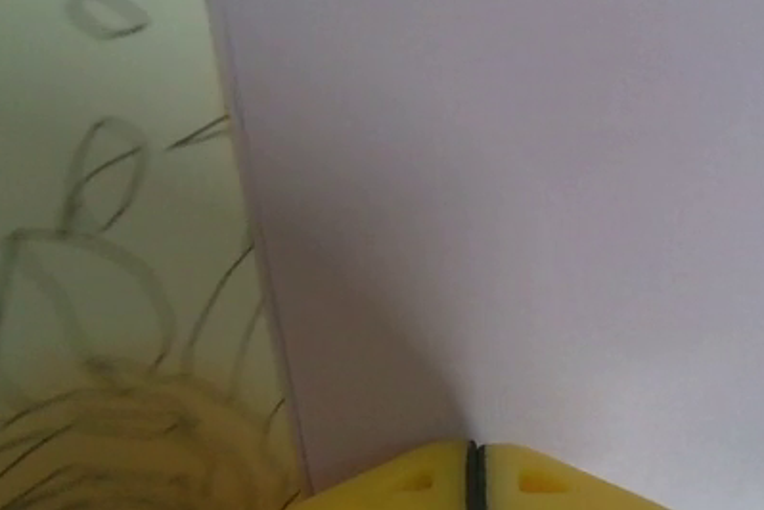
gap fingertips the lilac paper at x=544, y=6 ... 6 centimeters
